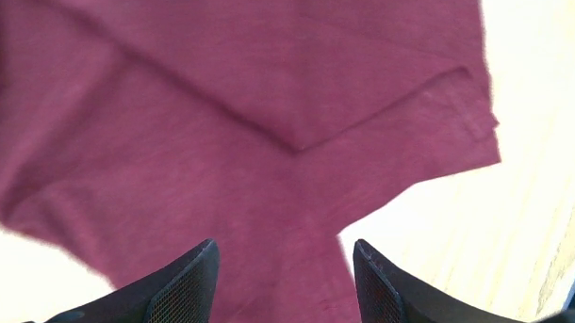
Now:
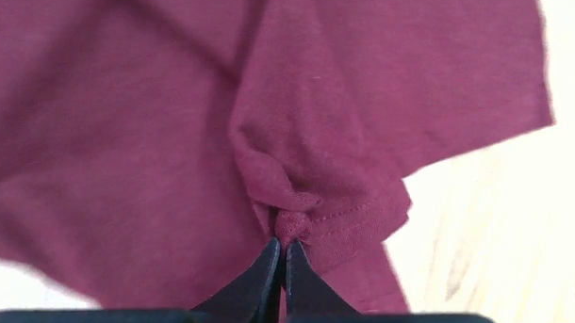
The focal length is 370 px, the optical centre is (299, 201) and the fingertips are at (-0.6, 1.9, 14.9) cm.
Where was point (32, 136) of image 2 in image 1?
[69, 155]
